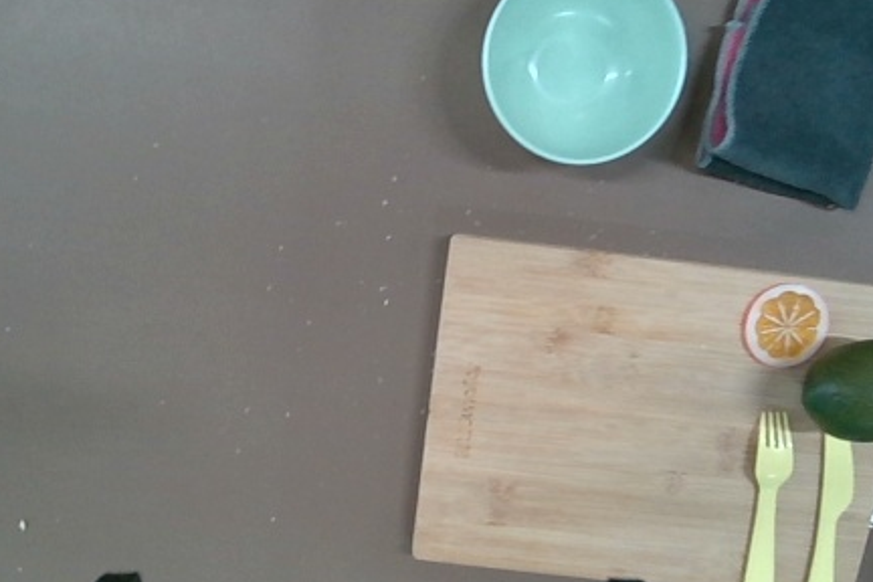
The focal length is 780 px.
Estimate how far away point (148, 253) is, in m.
0.54
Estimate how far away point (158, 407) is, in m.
0.56
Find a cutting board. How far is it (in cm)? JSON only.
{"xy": [597, 399], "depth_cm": 54.3}
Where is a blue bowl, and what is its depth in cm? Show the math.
Location: (583, 47)
Edge pixels: (483, 59), (686, 59)
Size in pixels = 686 - 483 = 203 px
Physical size ≈ 11.8 cm
Depth = focal length × physical size / size in pixels = 780 × 11.8 / 203 = 45.3 cm
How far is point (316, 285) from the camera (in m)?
0.54
